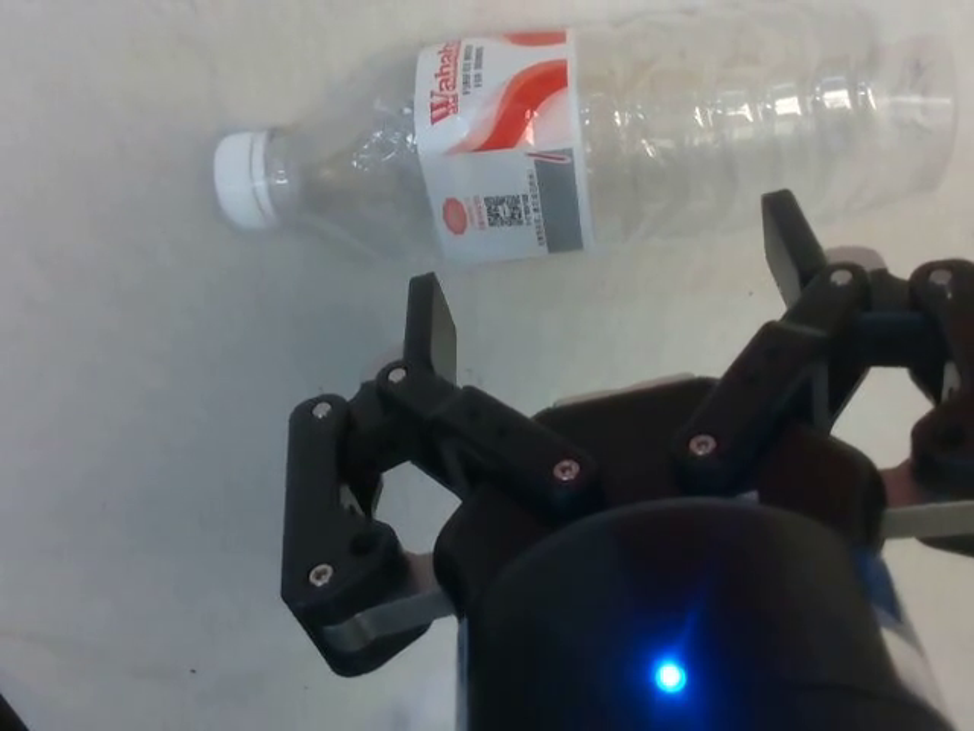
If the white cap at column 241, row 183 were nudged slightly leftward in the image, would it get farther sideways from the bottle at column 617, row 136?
Yes.

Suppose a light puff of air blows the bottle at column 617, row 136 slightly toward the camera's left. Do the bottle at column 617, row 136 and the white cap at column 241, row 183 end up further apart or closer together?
Closer together.

